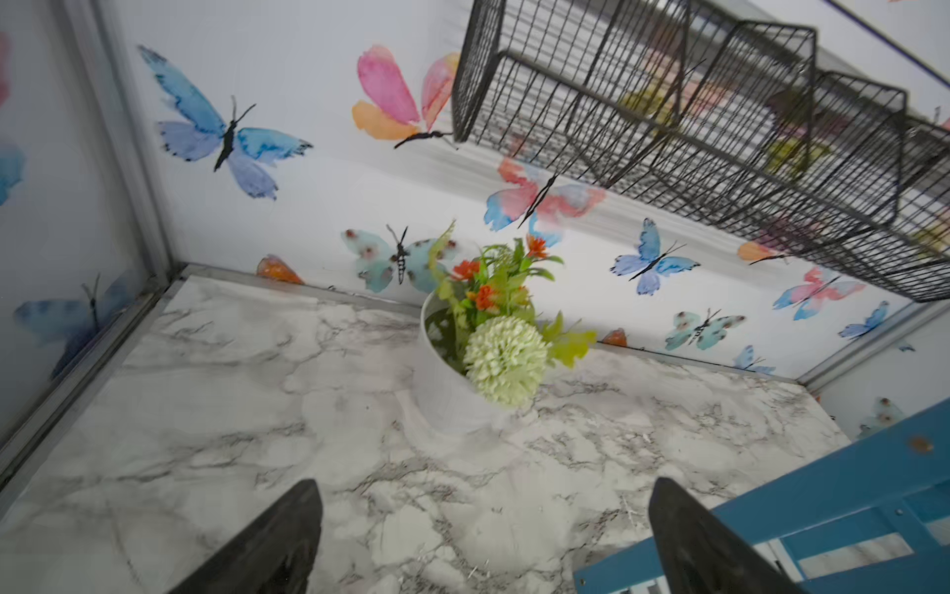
[request] how far till the fingertips are even with the white pot at column 456, row 409
1: 10.4 centimetres
2: 46.5 centimetres
3: 28.2 centimetres
4: 17.1 centimetres
[reply] 4
[request] how far till the fingertips are even with the pale pompom bloom at column 506, row 351
1: 14.1 centimetres
2: 54.9 centimetres
3: 108.2 centimetres
4: 27.8 centimetres
[reply] 1
[request] Please say whether the white pot at column 456, row 409 lies to the right of the robot's hand.
1: Yes
2: No
[reply] 2
[request] Is the gripper currently to the right of the pale pompom bloom at column 506, row 351, so that it must move left?
1: No
2: Yes
[reply] 1
